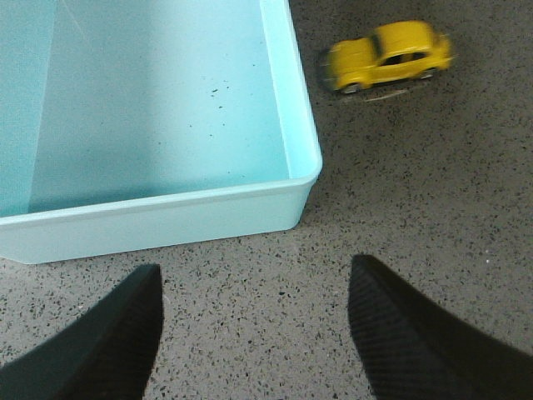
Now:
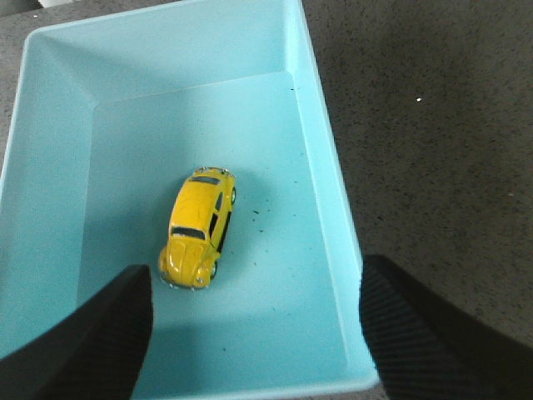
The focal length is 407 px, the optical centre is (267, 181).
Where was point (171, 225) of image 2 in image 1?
moved
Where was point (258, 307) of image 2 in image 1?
[213, 171]
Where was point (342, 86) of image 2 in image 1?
out of view
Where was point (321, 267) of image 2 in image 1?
[275, 137]
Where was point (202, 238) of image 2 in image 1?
moved
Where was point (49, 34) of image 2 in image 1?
out of view
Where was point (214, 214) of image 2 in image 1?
moved
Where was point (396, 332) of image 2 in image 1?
on the gripper
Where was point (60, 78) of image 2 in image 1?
out of view
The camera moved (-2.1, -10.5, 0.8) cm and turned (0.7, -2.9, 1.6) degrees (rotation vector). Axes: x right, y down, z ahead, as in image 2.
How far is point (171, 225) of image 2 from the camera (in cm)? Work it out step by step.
Match in image 1: it moved, so can't triangulate
Depth ≈ 32.9 cm
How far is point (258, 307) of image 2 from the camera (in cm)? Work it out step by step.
Match in image 1: (213, 171)
Lens distortion: small
Without the rotation = (213, 171) rotated by (-0.7, 2.9, -1.6) degrees = (234, 177)
Disparity in y = 177 - 307 = -130 px
Pixels from centre = 177 - 181 = -4 px
Depth = (focal length * move down - pixels from centre * move ahead) / disparity = (407 * (-10.5) - (-4) * 0.8) / (-130) = (-4273.5 - (-3.2)) / (-130) = -4270.3 / (-130) = 32.8 cm
